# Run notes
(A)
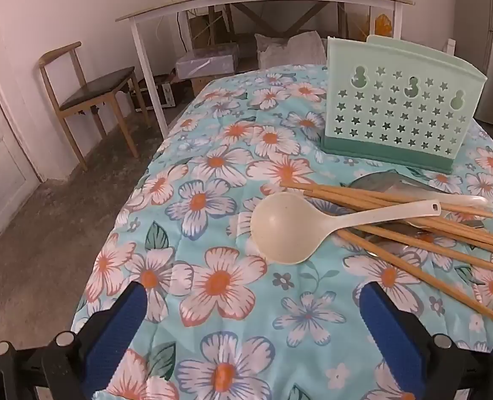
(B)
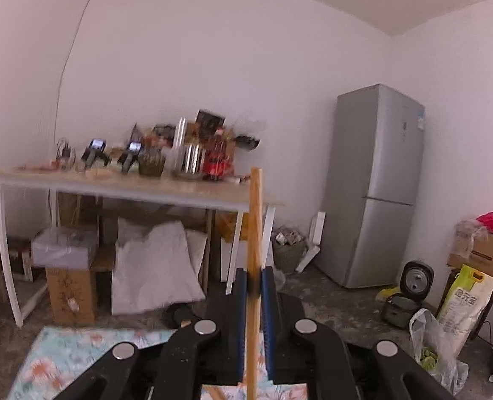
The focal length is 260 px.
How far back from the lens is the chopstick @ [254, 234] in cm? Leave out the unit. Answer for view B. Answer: 13.7
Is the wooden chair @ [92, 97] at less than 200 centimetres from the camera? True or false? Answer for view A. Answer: True
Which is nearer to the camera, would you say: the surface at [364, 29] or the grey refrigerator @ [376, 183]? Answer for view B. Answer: grey refrigerator @ [376, 183]
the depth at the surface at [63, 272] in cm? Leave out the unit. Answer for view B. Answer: 89.8
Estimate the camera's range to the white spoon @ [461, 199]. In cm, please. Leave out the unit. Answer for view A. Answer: 20.6
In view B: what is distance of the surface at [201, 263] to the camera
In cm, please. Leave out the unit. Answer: 143.8
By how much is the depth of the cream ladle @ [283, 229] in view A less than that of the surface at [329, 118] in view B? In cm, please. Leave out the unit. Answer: 204.2
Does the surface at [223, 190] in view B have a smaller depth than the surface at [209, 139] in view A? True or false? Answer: False
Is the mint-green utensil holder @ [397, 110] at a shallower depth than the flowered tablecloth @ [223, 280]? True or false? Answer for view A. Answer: False
